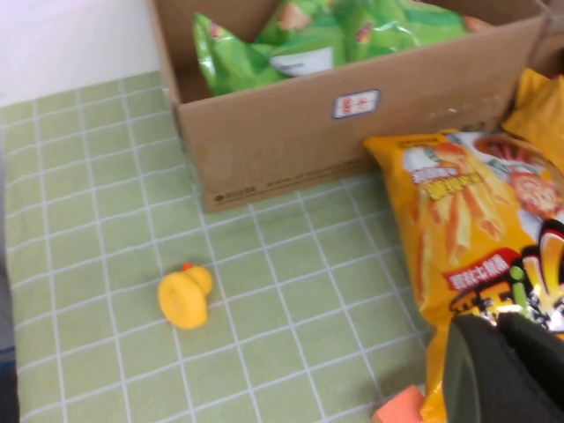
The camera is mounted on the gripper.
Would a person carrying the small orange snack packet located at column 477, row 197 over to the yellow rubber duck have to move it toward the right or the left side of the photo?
Left
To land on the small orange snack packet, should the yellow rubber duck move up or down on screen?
Up
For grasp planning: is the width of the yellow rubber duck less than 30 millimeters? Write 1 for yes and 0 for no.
0
